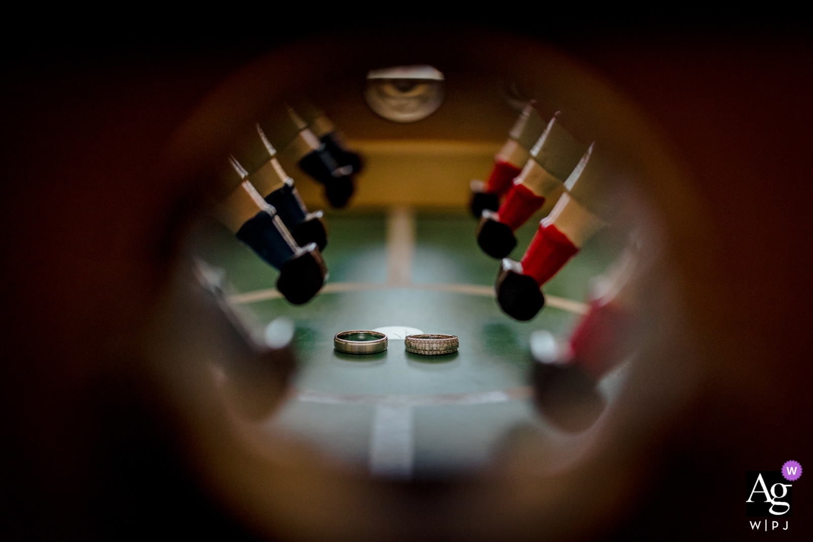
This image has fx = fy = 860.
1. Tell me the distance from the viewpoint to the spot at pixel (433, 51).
20.4cm
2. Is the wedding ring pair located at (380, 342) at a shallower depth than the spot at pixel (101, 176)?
no
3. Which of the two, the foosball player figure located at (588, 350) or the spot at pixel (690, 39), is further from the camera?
the foosball player figure located at (588, 350)
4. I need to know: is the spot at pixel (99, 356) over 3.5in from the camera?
yes
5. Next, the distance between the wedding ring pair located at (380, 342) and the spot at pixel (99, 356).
11.5cm
